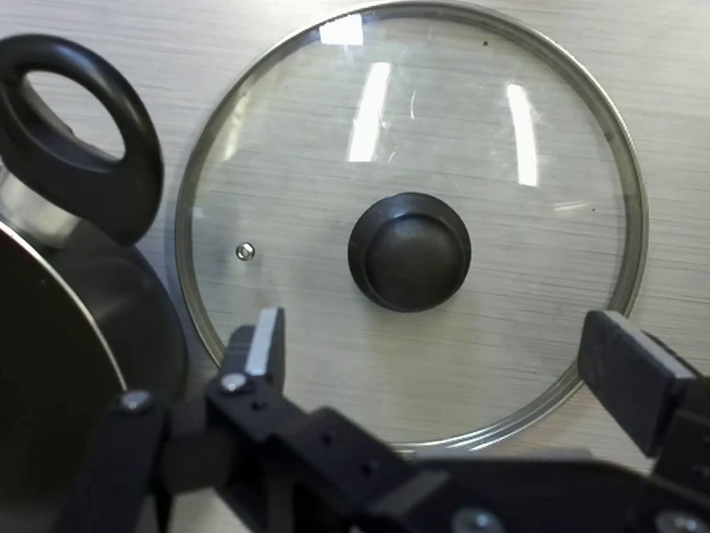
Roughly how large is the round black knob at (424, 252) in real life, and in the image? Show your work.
True size ≈ 5.5 cm
Edge pixels: (348, 252), (470, 252)
Size in the image = 470 - 348 = 122 px
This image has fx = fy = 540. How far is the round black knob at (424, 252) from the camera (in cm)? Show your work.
Depth = focal length × true size / size in the image = 540 × 5.5 / 122 = 24.3 cm
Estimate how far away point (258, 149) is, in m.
0.297
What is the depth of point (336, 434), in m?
0.092
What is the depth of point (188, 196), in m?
0.303
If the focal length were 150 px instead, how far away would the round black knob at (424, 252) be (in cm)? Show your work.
Depth = focal length × true size / size in the image = 150 × 5.5 / 122 = 6.8 cm
